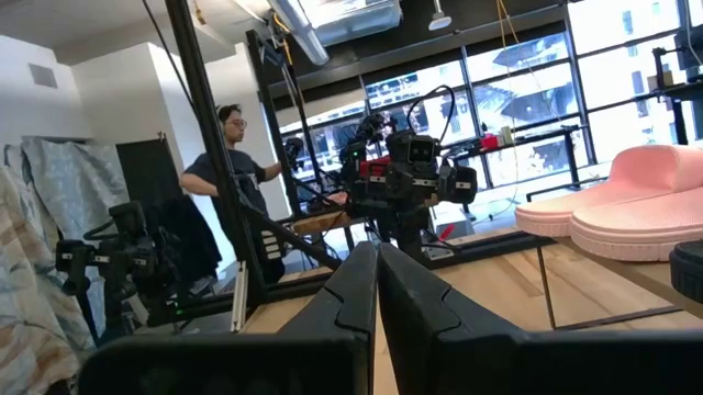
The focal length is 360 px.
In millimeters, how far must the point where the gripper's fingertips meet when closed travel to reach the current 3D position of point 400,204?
527

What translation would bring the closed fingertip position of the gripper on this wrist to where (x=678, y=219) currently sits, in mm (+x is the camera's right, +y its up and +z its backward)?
(232, 2, -152)

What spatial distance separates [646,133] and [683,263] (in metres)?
4.154

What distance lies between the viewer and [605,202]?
351mm

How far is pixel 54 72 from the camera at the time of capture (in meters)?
2.612

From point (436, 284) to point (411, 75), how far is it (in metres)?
3.584

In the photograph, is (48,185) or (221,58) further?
(221,58)

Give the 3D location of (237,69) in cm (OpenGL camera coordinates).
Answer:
(-97.3, 111.3, -311.0)

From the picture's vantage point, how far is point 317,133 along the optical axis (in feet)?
11.367

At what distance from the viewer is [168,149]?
2.752 metres

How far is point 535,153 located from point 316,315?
12.710 feet

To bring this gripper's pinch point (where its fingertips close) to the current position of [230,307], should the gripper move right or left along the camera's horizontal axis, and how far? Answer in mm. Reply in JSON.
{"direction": "left", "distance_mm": 291}

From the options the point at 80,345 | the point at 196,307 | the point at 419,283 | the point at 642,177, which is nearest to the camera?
the point at 419,283

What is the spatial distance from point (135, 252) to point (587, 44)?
3.988 m

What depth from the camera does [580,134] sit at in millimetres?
3424

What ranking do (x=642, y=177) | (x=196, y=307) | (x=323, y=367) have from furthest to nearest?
(x=196, y=307)
(x=642, y=177)
(x=323, y=367)

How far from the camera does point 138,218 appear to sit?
0.886 metres

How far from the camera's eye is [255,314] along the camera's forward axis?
0.753 m

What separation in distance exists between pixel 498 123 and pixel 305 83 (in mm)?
1893

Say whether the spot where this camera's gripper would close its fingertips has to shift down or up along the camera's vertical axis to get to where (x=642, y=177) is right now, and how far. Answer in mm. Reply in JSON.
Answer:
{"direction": "up", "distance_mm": 39}

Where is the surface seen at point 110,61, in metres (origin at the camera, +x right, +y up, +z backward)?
(-1.876, 1.062, -2.780)

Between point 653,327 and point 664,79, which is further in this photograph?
point 664,79

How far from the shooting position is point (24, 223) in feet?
6.082

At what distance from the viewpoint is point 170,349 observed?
34 millimetres

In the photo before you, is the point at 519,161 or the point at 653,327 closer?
the point at 653,327

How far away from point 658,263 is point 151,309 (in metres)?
0.936

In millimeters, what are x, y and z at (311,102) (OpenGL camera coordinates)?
(-365, 912, -3448)
